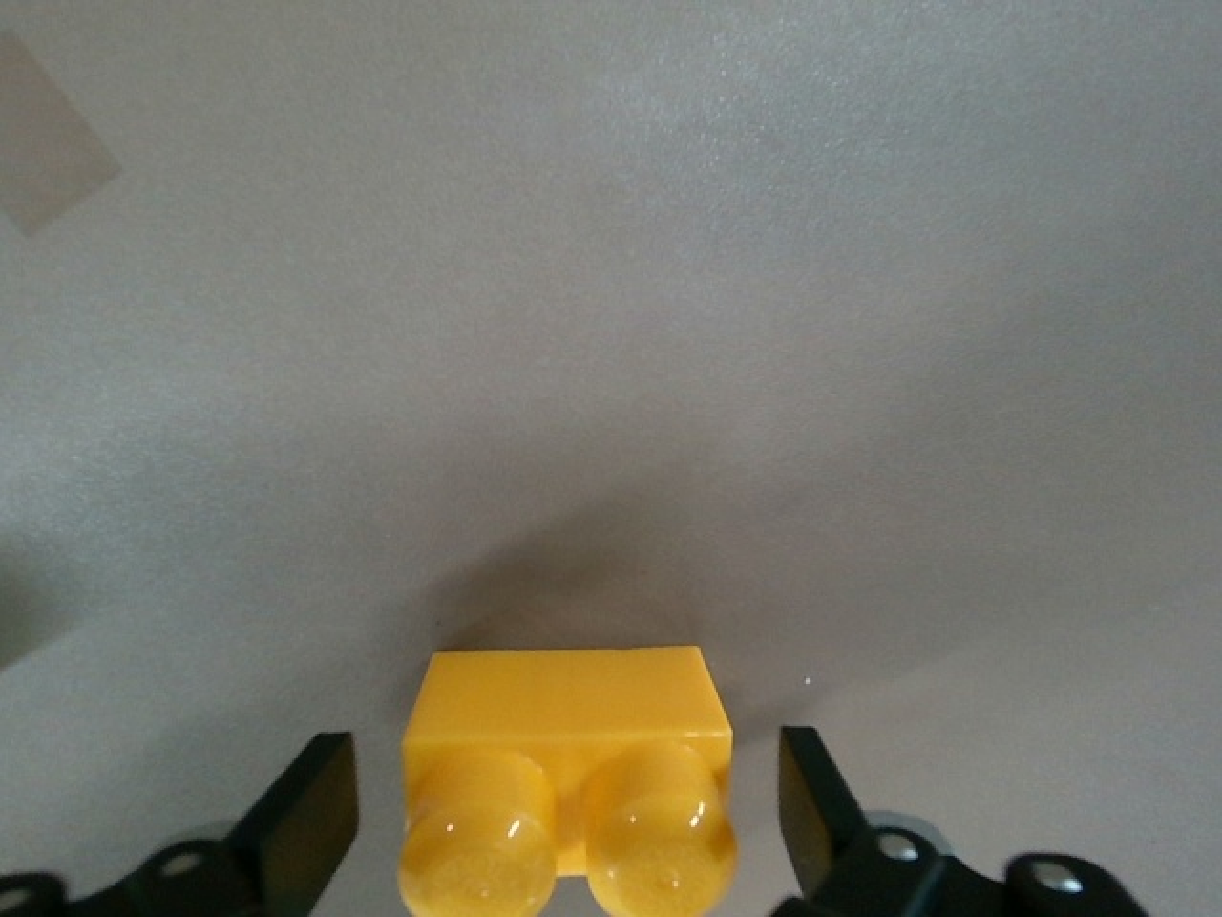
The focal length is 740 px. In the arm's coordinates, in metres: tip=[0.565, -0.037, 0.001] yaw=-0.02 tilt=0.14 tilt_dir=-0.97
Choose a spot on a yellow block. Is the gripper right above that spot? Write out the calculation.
Yellow block: at (558, 763)
Spot straight below the gripper: (570, 746)
Gap right in the picture ≈ -0.002 m
Gap up in the picture ≈ 0.011 m (measured in the arm's xy plane; from this camera angle, the point appears below the landing spot)
Picture right, in the arm's axes = (cos(yaw), sin(yaw)) = (cos(-0.02), sin(-0.02)) = (1.000, -0.020)
Picture up, in the arm's axes = (-sin(yaw), cos(yaw)) = (0.020, 1.000)
Move = gap right · picture right + gap up · picture up = -0.002 · (1.000, -0.020) + 0.011 · (0.020, 1.000) = (-0.002, 0.011) m
Goal = tip + move = (0.565, -0.037) + (-0.002, 0.011) = (0.563, -0.026) m
Length of the move = √((-0.002)² + 0.011²) = 0.011 m
Lined up (within 0.02 m)? 0.011 < 0.02, so yes
